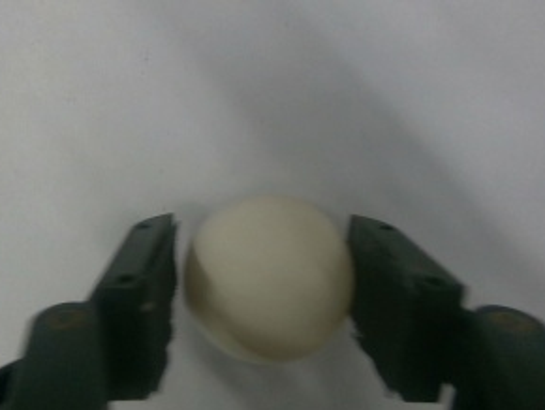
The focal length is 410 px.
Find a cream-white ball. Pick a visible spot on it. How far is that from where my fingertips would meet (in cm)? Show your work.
Where the fingertips would meet: pixel (251, 256), depth ≈ 11.2 cm
Cream-white ball: pixel (267, 271), depth ≈ 8.3 cm
Ahead = object depth - fingertip depth = 8.3 - 11.2 = -2.9 cm
Right of the fingertips ≈ 0.1 cm
Down from the fingertips ≈ 0.1 cm
Distance = √(ahead² + right² + down²) = √((-2.9)² + 0.1² + 0.1²) = 2.9 cm
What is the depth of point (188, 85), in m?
0.121
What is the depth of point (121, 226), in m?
0.121
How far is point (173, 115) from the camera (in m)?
0.121
